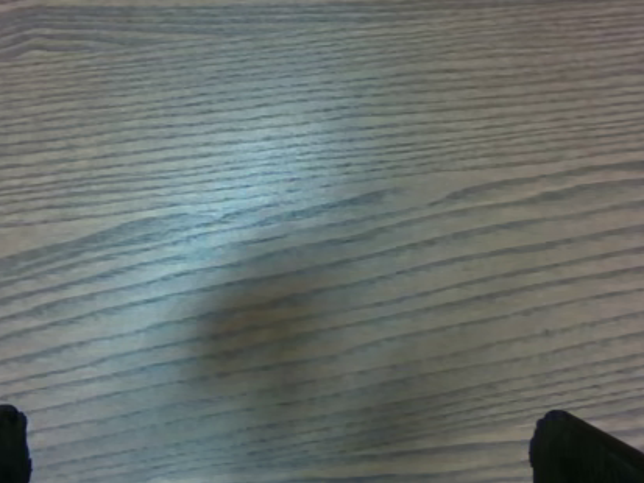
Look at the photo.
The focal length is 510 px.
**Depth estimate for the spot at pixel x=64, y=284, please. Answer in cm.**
22.1 centimeters.

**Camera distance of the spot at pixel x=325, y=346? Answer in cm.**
23.4 centimeters.

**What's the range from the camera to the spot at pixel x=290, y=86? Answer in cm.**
23.4 centimeters.

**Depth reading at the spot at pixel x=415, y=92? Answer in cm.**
24.1 centimeters.

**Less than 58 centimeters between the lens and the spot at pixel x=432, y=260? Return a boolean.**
True

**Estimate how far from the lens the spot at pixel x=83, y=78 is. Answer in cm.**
22.4 centimeters.

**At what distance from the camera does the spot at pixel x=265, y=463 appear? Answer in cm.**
23.0 centimeters.

